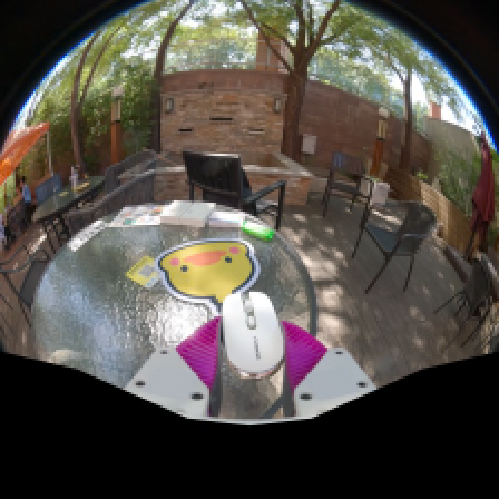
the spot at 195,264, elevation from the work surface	0.0cm
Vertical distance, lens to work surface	29.8cm
